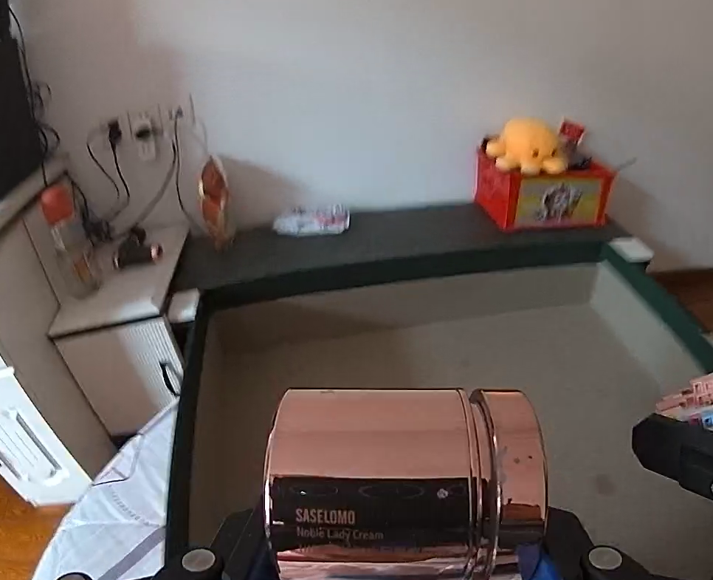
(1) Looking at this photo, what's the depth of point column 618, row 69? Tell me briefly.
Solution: Depth: 1113 mm.
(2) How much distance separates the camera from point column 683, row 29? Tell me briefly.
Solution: Around 1027 mm.
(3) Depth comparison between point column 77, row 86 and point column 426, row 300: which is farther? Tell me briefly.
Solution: Point column 77, row 86.
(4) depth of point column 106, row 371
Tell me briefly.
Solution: Around 948 mm.
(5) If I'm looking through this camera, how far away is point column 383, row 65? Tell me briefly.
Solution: I'd say 1065 mm.
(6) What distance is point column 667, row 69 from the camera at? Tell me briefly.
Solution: Roughly 1109 mm.
